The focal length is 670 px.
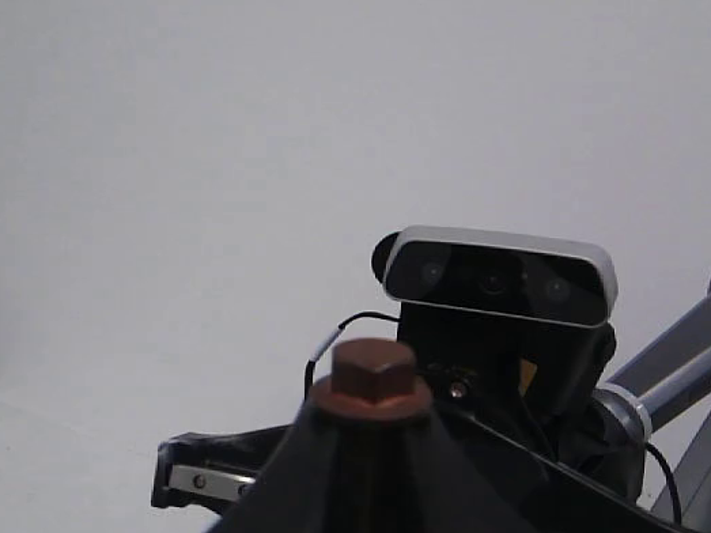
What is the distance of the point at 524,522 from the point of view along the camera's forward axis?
0.263 feet

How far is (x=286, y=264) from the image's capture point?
675mm

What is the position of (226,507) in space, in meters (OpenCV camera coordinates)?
(-0.039, 0.074, 0.207)

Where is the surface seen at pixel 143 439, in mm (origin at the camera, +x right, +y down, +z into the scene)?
(-236, 193, 753)

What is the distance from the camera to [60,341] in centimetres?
74.4

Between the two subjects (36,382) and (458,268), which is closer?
(458,268)

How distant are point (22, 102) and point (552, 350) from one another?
0.64 meters

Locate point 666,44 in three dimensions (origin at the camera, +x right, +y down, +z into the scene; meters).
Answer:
(0.258, -0.184, 0.560)

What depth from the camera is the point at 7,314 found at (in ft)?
2.45

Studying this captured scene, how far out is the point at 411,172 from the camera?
0.63 meters

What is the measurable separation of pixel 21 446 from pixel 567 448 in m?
0.63

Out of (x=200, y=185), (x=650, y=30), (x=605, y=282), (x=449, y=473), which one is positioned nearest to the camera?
(x=449, y=473)

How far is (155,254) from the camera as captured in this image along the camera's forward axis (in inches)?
27.45

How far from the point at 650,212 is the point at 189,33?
0.45 metres

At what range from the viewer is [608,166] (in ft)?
1.95

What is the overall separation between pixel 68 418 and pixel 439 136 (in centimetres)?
51.5

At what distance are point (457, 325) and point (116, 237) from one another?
55.2 cm

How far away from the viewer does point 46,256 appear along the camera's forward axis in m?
0.72

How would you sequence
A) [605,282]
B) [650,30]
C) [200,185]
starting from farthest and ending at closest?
[200,185], [650,30], [605,282]

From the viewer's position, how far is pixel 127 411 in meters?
0.75

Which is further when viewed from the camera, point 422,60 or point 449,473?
point 422,60

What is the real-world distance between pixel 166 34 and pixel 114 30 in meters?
0.05

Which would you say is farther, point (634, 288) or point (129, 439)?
point (129, 439)
